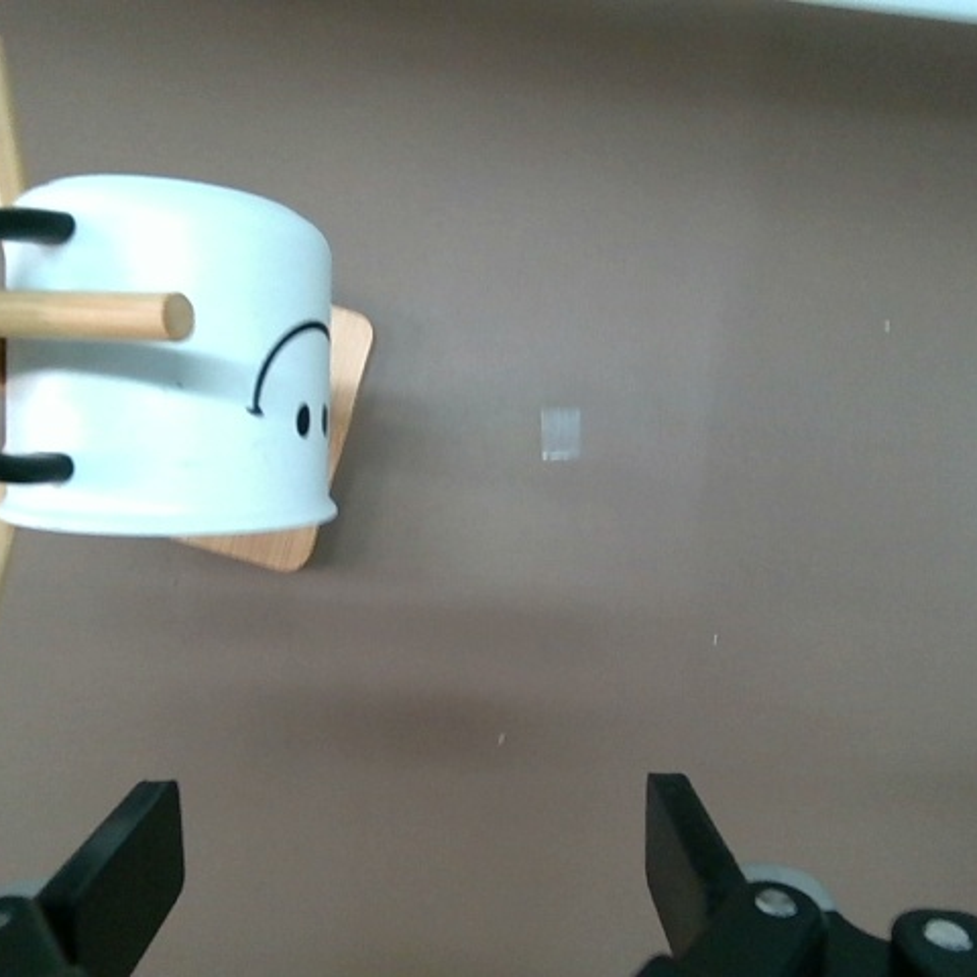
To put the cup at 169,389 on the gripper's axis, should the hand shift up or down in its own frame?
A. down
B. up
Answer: B
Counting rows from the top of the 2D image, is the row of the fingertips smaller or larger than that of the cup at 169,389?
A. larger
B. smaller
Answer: A
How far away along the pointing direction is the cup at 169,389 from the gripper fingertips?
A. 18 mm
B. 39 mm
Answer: B
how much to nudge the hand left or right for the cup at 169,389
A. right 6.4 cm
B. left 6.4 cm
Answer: B
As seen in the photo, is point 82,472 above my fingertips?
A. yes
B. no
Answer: A
